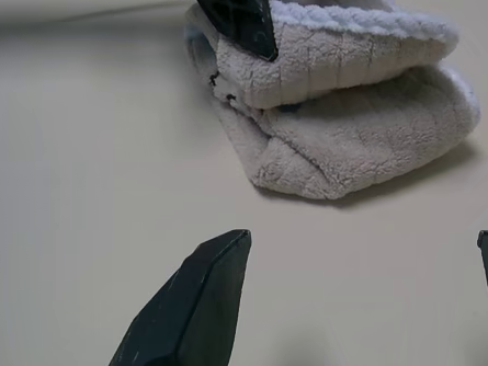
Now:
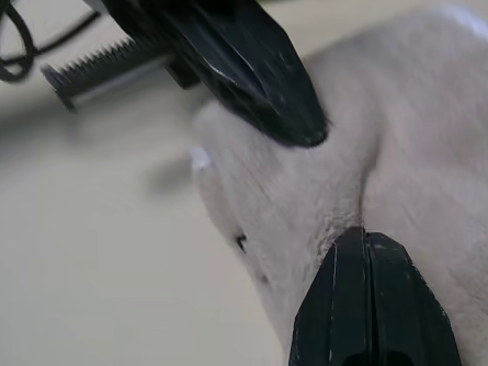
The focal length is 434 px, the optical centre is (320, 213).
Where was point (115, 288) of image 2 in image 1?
[117, 104]
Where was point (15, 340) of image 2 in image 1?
[48, 124]
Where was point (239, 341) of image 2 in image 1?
[202, 135]
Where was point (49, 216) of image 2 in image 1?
[61, 60]
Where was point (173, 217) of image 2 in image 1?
[156, 71]
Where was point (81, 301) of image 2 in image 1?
[93, 108]
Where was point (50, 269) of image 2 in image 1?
[67, 90]
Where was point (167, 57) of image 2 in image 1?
out of view
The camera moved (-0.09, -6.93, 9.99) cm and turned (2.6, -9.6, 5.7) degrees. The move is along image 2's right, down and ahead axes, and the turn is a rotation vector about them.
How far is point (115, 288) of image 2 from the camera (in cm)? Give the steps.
Match in image 1: (117, 104)
Lens distortion: small
Without the rotation = (117, 104) rotated by (-2.6, 9.6, -5.7) degrees = (193, 146)
Parallax in y = 146 - 288 = -142 px
Pixels from centre = 146 - 213 = -67 px
Depth = (focal length · move down - pixels from centre · move ahead) / parallax = (434 · (-6.93) - (-67) · 9.99) / (-142) = (-3007.62 - (-669.33)) / (-142) = -2338.29 / (-142) = 16.5 cm
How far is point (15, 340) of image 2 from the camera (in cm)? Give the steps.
Match in image 1: (48, 124)
Lens distortion: too large to triangulate
Depth ≈ 15.1 cm
